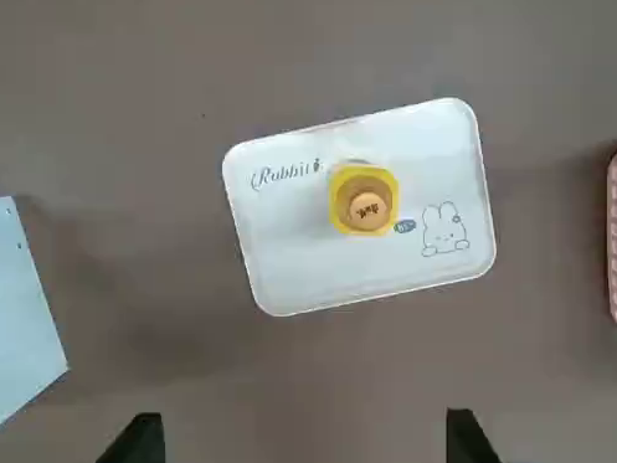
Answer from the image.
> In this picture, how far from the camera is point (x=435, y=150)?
Roughly 57.0 cm.
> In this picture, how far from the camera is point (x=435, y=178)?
Roughly 57.6 cm.
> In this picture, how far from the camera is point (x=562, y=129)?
Roughly 55.7 cm.
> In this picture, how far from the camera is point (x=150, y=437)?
Roughly 13.4 cm.
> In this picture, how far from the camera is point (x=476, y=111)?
Roughly 56.1 cm.
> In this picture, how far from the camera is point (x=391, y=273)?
Roughly 60.0 cm.
